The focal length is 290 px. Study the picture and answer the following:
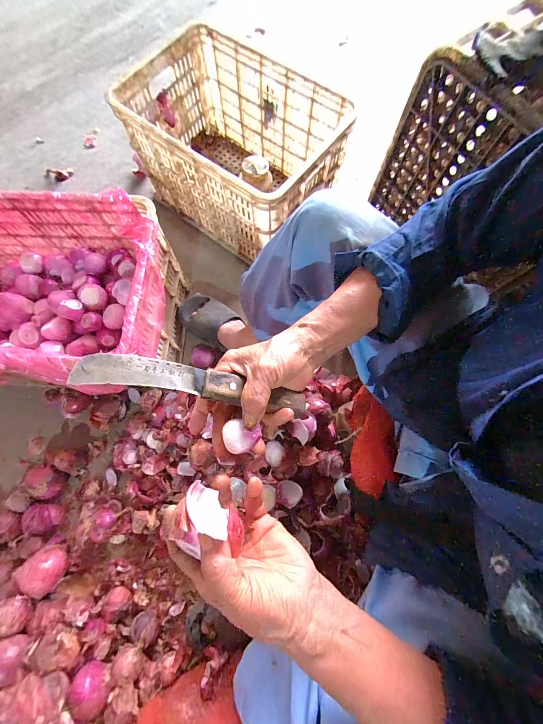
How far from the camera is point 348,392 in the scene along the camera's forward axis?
70.9cm

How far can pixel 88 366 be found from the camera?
24.6cm

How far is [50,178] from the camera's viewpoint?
3.210ft

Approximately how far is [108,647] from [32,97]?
1647 millimetres

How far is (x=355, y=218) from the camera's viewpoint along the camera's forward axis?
368mm

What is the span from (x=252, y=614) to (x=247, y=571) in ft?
0.09

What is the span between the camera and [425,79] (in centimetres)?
42.7

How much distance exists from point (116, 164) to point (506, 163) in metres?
1.20

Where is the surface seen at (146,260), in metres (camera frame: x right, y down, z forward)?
(-0.236, -0.193, 0.541)

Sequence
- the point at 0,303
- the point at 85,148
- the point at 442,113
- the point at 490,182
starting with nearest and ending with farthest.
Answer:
the point at 490,182 → the point at 442,113 → the point at 0,303 → the point at 85,148

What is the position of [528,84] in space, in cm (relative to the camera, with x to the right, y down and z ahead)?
(32.1, -34.7, 36.4)

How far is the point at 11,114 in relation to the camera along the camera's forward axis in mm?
1020

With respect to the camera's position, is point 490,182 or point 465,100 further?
point 465,100

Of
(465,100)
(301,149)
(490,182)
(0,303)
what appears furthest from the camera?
(301,149)

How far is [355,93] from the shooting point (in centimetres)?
61.2

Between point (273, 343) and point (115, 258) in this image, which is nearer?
point (273, 343)

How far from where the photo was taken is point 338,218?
0.37 meters

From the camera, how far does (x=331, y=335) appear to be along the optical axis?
0.31m

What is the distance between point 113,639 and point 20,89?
65.30 inches

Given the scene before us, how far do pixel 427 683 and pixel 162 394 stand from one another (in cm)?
67.6

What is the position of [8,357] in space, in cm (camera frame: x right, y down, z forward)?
(-45.3, -0.9, 48.9)

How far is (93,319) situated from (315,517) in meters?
0.64

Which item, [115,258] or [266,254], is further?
[115,258]
